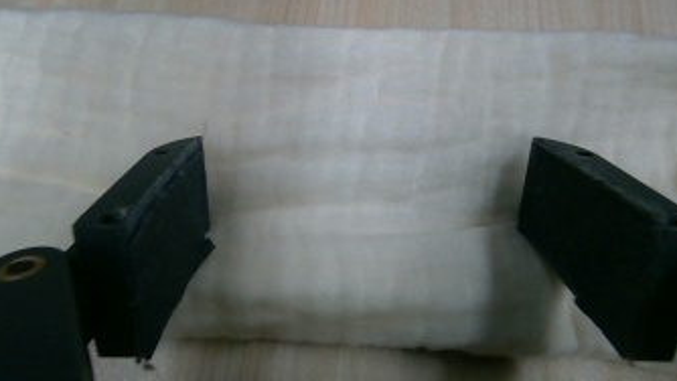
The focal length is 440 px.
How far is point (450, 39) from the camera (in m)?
0.129
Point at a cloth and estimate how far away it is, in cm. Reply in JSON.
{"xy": [369, 126], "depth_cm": 11.8}
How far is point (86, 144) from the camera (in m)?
0.114
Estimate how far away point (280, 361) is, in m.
0.097
